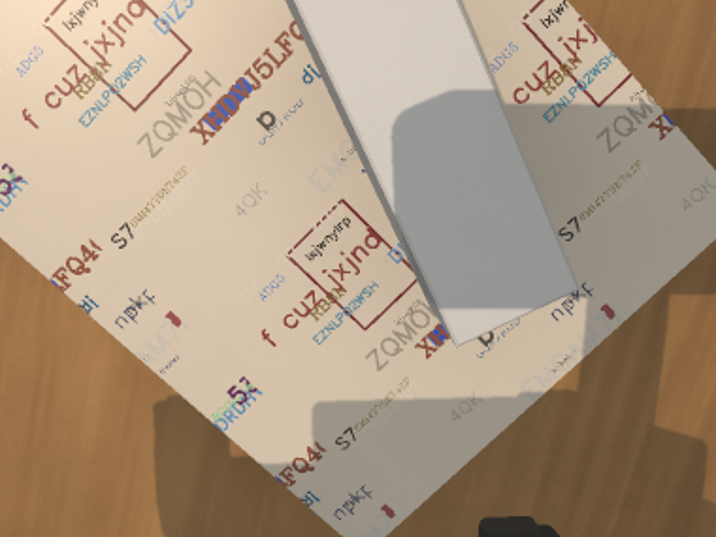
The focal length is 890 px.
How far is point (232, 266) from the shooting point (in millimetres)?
219

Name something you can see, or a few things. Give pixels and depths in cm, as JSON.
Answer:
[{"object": "book", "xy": [219, 134], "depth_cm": 21.0}, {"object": "block", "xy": [432, 134], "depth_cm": 18.4}]

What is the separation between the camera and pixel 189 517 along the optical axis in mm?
245

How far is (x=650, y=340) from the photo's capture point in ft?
0.81

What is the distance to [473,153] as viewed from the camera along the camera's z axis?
185 mm

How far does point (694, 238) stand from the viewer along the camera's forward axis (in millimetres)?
230

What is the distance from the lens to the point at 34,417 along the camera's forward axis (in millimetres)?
233

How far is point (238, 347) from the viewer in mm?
224

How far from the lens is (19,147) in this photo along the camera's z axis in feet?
0.68

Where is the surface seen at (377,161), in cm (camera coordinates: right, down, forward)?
(0.4, -2.2, 18.4)
